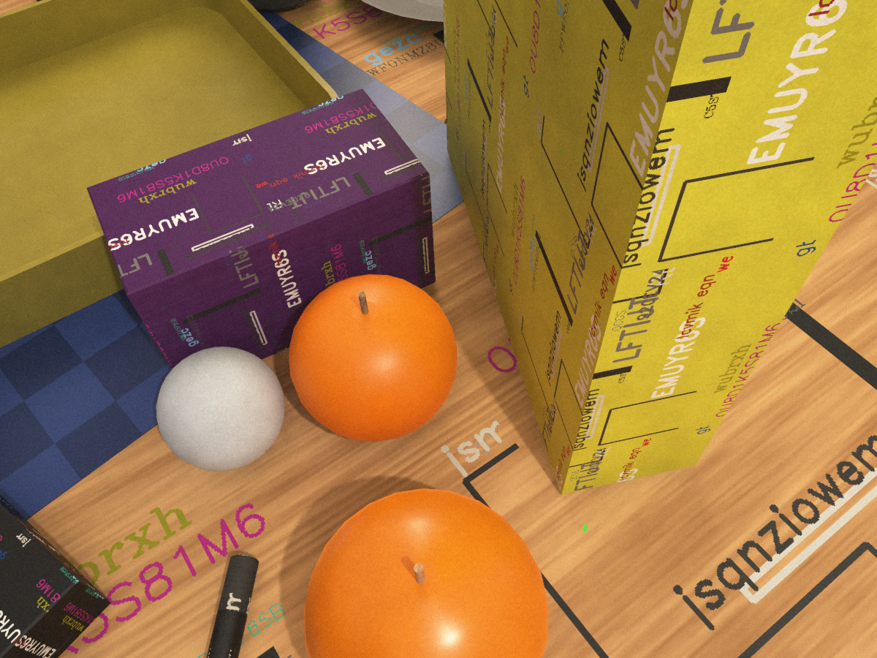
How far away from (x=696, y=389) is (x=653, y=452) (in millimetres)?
44

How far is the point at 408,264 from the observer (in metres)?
0.33

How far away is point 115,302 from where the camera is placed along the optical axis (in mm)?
348

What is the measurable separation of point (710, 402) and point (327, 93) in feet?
0.81

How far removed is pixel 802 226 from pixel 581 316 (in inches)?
2.47

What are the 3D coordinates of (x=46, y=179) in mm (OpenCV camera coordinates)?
(-210, -80, 394)

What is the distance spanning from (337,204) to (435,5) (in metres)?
0.26

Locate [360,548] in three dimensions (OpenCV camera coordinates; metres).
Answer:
(-0.022, 0.063, 0.211)

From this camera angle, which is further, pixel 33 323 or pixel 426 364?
pixel 33 323

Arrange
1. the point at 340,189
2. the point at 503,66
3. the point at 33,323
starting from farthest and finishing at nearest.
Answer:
the point at 33,323, the point at 340,189, the point at 503,66

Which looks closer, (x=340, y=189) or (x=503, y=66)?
(x=503, y=66)

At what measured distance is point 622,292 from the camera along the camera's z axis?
0.18 metres

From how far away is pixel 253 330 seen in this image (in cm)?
30.8

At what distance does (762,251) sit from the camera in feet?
0.59

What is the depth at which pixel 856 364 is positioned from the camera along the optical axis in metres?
0.32

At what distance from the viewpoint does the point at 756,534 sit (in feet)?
0.90

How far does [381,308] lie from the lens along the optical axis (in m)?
0.27
